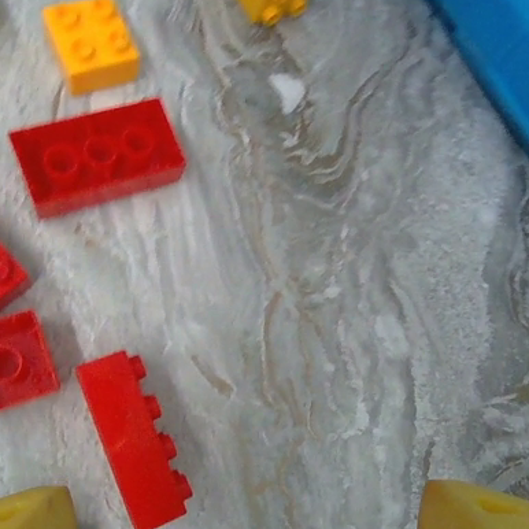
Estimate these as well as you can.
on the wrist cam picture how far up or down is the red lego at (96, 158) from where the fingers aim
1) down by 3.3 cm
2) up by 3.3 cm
2) up by 3.3 cm
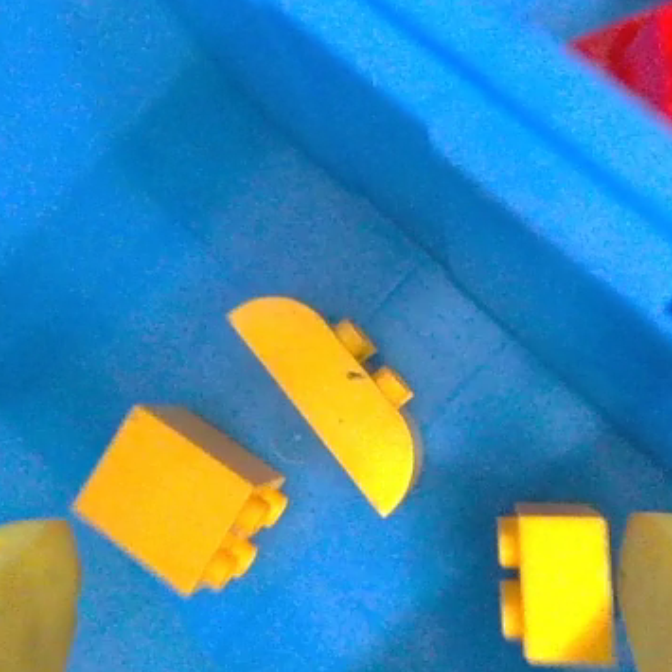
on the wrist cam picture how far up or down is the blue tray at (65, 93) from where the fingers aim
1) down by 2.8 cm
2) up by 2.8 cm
2) up by 2.8 cm
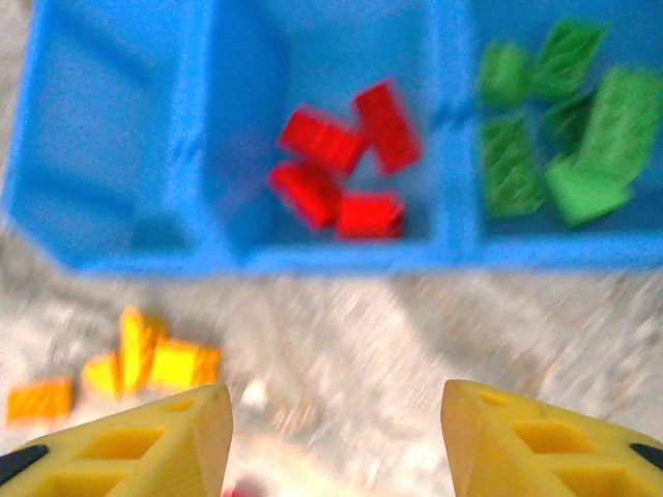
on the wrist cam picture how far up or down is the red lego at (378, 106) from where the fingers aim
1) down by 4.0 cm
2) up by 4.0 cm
2) up by 4.0 cm
